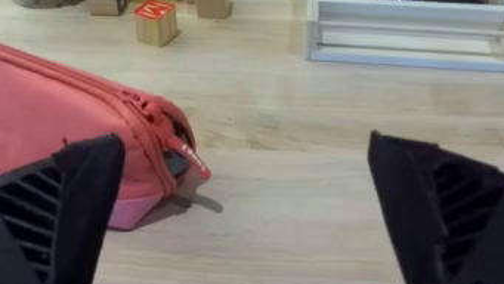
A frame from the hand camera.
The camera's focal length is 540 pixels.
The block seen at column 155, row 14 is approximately four centimetres in width.
